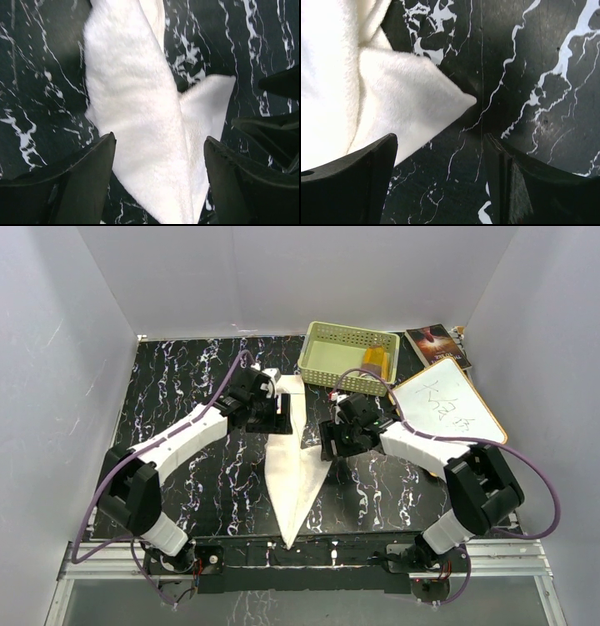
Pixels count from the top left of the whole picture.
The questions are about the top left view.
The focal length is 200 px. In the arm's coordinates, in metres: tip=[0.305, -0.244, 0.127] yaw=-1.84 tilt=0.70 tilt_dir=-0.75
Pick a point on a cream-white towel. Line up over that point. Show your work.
Cream-white towel: pixel (130, 93)
Spot straight below the gripper: (135, 115)
Offset right in the picture ≈ -0.006 m
Offset up in the picture ≈ 0.024 m
Picture right, in the arm's axes = (cos(yaw), sin(yaw)) = (cos(-1.84), sin(-1.84)) = (-0.266, -0.964)
Picture up, in the arm's axes = (-sin(yaw), cos(yaw)) = (0.964, -0.266)
Move = offset right × picture right + offset up × picture up = -0.006 × (-0.266, -0.964) + 0.024 × (0.964, -0.266) = (0.025, -0.001) m
New position = tip + move = (0.305, -0.244) + (0.025, -0.001) = (0.330, -0.245) m
Distance to move = √(0.025² + (-0.001)²) = 0.025 m
Lined up before moving (within 0.02 m)? 0.025 ≥ 0.02, so no
